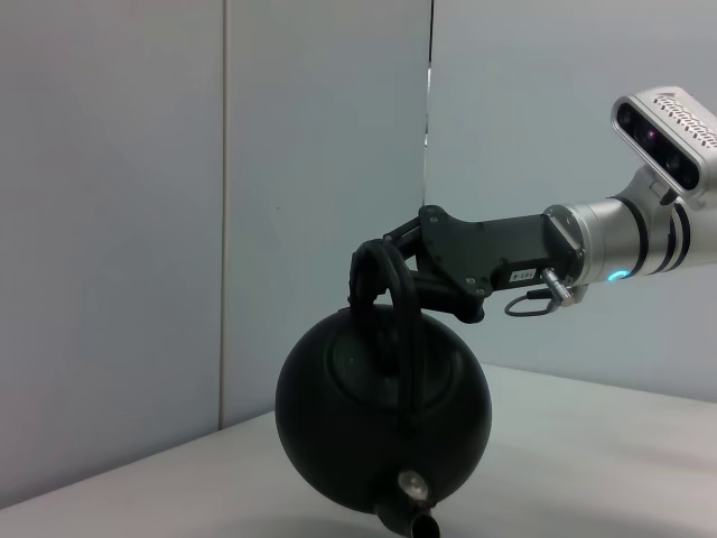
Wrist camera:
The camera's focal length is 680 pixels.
### What's the z-distance of the surface at x=269, y=321 from the camera?
A) 69 centimeters B) 22 centimeters C) 123 centimeters D) 39 centimeters
A

### Estimate how far from the lens the surface at x=261, y=327 is.
A) 203 centimeters B) 118 centimeters C) 68 centimeters
C

### Please report the distance between the lens and the surface at x=276, y=79.
A) 67 centimeters B) 120 centimeters C) 214 centimeters
A

### closer one? the surface at x=704, y=331 / the surface at x=450, y=191
A) the surface at x=704, y=331 B) the surface at x=450, y=191
A

### Compute the depth of the surface at x=309, y=302 in camera coordinates.
A) 161 centimeters B) 75 centimeters C) 346 centimeters
B

### Depth estimate for the surface at x=461, y=497, please.
A) 51 centimeters B) 30 centimeters C) 18 centimeters D) 10 centimeters
A

### Based on this photo, what's the distance between the surface at x=269, y=321 and the surface at x=704, y=331?
A) 50 centimeters B) 103 centimeters
A

